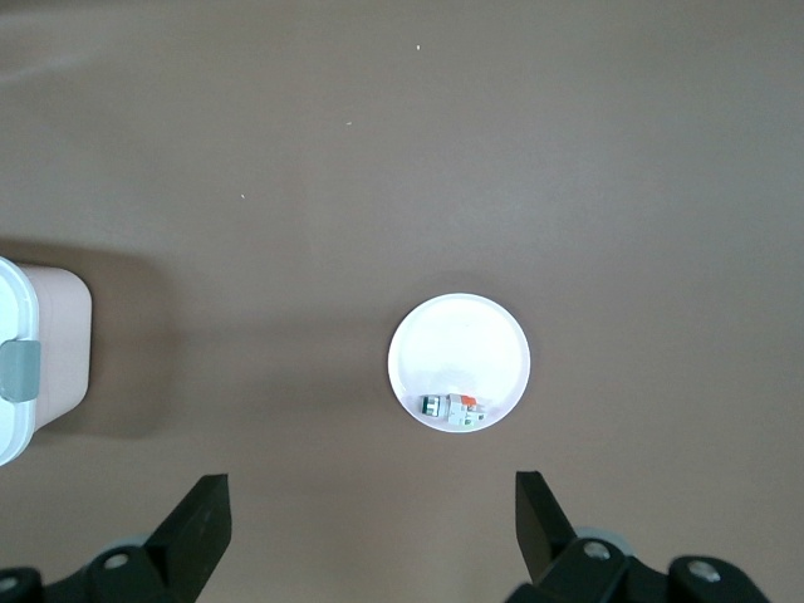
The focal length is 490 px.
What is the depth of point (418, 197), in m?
0.63
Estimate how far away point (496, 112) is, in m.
0.62
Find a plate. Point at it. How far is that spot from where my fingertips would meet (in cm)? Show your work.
Where the fingertips would meet: pixel (372, 480), depth ≈ 16.4 cm
Plate: pixel (459, 344), depth ≈ 64.4 cm
Forward = object depth - fingertip depth = 64.4 - 16.4 = 48.0 cm
Right of the fingertips ≈ 8.3 cm
Down from the fingertips ≈ -0.5 cm
Distance = √(forward² + right² + down²) = √(48.0² + 8.3² + (-0.5)²) = 48.7 cm
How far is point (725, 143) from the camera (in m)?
0.61
